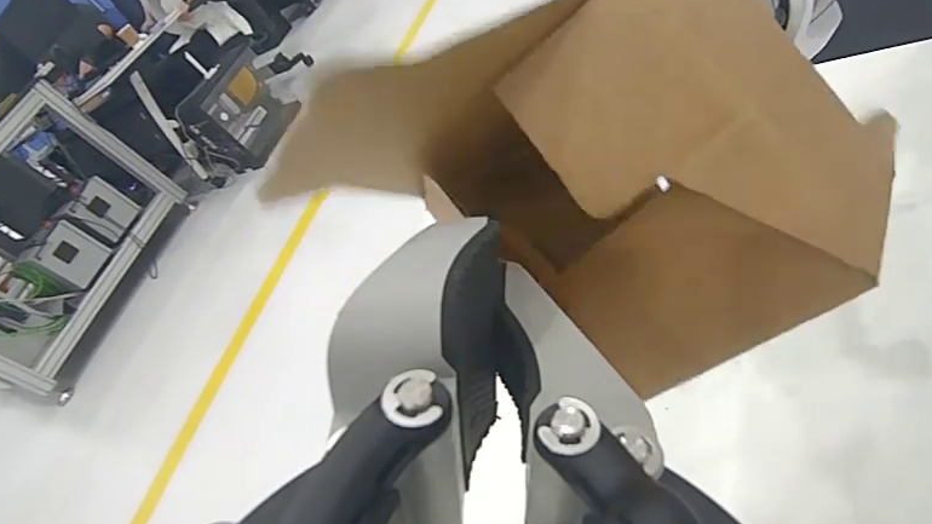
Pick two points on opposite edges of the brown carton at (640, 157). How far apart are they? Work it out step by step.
Physical size ≈ 9.4 cm
Edges: (437, 53), (875, 279)
Apparent size = sqrt((875 - 437)^2 + (279 - 53)^2) = 493 px
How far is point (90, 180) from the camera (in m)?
2.795
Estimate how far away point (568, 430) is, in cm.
8.5
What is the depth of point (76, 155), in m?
2.959
